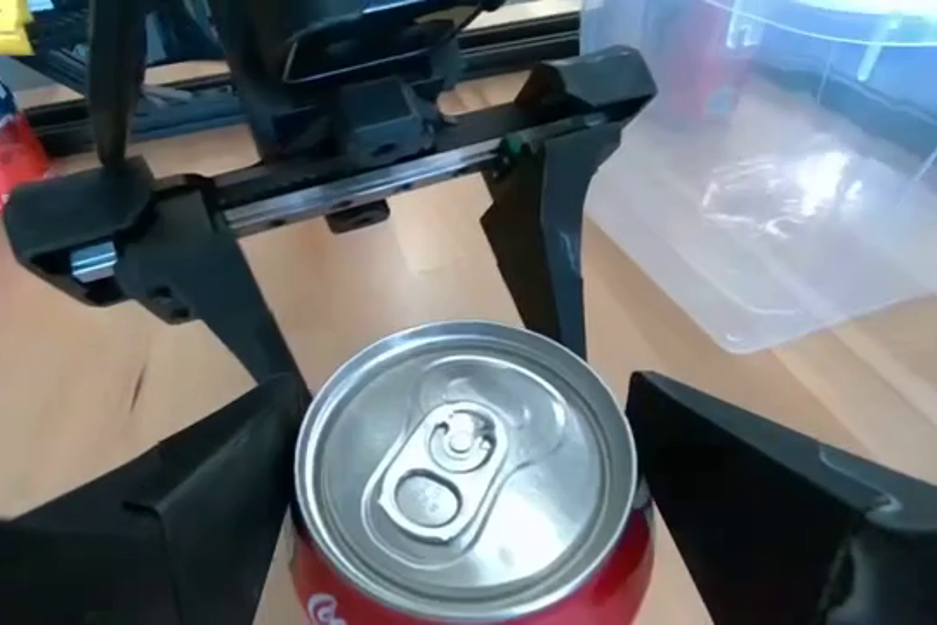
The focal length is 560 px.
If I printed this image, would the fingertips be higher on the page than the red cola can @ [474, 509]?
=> yep
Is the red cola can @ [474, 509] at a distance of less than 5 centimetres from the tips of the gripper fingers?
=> yep
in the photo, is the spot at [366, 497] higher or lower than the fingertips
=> lower
